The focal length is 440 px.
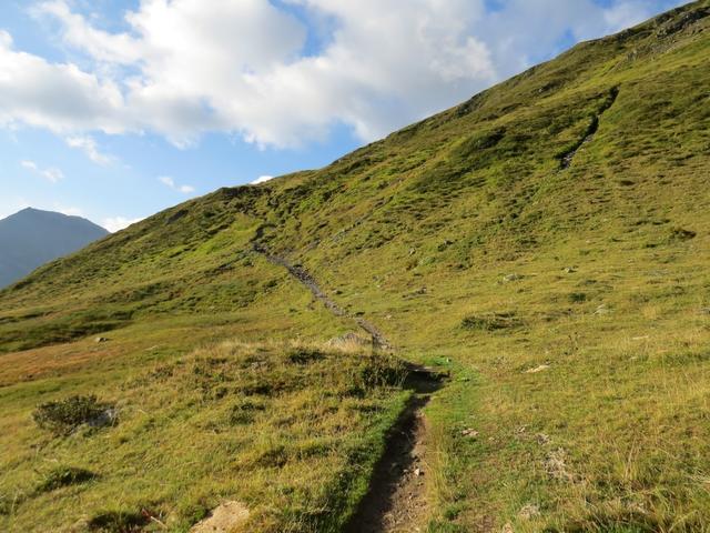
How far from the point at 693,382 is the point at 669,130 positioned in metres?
65.4

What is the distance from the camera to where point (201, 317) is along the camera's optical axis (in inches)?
2085

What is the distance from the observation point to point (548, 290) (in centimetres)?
2855

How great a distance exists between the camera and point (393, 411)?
43.7ft

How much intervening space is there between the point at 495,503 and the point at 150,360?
33350mm

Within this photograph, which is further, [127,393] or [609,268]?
[609,268]

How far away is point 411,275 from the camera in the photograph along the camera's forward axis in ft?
145

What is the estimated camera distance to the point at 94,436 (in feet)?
48.3

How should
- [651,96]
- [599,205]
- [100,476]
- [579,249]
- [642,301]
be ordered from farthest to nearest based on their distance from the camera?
[651,96] → [599,205] → [579,249] → [642,301] → [100,476]

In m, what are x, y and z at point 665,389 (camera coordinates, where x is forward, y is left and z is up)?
(11.09, -7.73, -3.06)

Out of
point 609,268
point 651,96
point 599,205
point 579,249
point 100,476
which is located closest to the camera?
point 100,476

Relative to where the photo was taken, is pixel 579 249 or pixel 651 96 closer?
pixel 579 249

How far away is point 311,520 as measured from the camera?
7.76 meters

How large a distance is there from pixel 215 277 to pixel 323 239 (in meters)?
18.6

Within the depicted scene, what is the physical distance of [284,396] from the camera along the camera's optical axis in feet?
49.8

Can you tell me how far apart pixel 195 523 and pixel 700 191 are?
1982 inches

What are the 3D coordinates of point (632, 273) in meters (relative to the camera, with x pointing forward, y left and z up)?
(28.75, -17.96, -0.47)

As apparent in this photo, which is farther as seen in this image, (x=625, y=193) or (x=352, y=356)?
(x=625, y=193)

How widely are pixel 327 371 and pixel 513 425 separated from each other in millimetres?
7774

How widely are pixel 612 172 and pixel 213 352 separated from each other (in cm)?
5269

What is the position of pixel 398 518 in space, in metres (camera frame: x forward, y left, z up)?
(8.27, -0.81, -4.67)

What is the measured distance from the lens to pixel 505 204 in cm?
5438

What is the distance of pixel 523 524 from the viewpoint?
267 inches
